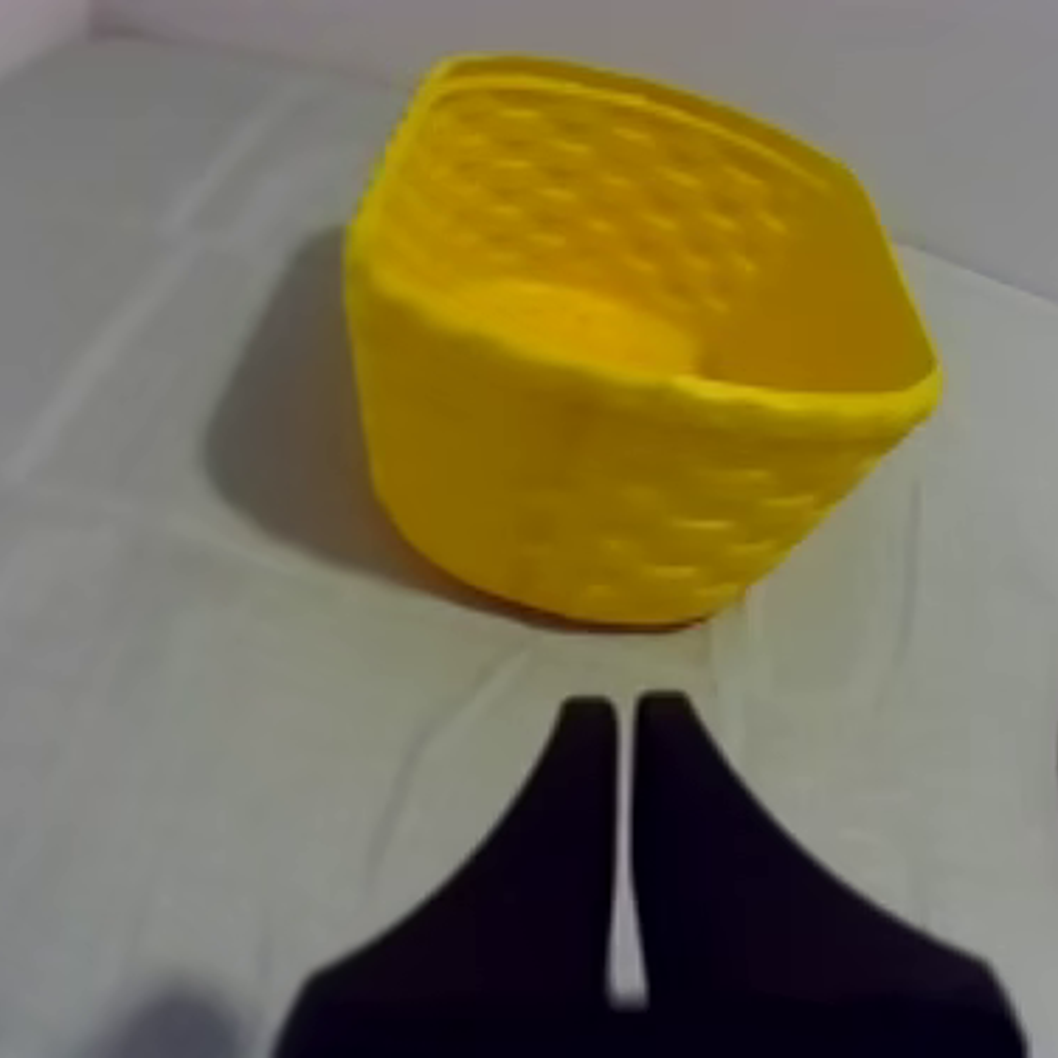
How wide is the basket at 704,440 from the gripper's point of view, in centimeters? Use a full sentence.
The basket at 704,440 is roughly 17.3 centimeters across.

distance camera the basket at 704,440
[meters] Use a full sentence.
Along the camera's viewing axis, the basket at 704,440 is 0.308 meters out.

